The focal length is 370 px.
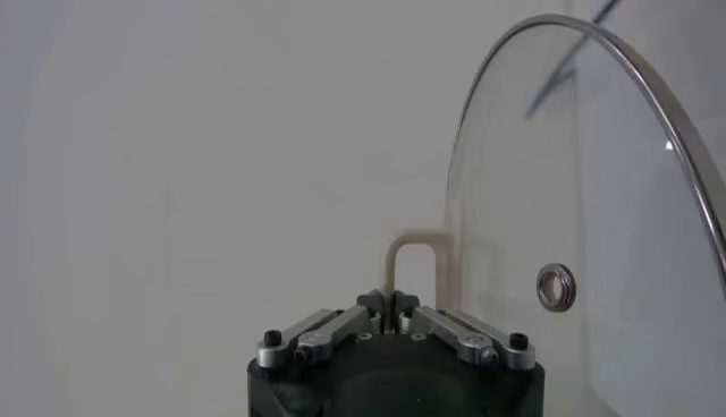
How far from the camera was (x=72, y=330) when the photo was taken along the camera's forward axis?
547 mm

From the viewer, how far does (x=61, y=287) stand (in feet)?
1.789

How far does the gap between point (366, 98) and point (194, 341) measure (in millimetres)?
437

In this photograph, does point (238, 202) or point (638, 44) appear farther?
point (238, 202)

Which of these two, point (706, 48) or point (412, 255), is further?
point (412, 255)

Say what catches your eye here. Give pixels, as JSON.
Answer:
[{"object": "metal vent ring", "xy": [556, 287]}]

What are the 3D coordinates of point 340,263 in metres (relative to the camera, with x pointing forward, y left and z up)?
(0.540, 0.035, -0.077)

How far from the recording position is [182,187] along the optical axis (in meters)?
0.546

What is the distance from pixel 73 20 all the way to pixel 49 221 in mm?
298

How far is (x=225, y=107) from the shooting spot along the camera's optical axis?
0.548 metres

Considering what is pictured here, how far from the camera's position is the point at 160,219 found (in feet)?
1.788

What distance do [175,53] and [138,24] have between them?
0.231 feet

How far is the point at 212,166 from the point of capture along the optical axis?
0.546m

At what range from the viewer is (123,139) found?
0.546 meters

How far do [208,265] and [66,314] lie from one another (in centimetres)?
22.5

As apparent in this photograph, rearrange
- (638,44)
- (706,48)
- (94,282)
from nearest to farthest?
(706,48) < (638,44) < (94,282)

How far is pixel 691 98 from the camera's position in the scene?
358 millimetres

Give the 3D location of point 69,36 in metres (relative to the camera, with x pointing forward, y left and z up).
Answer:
(0.546, 0.437, 0.256)
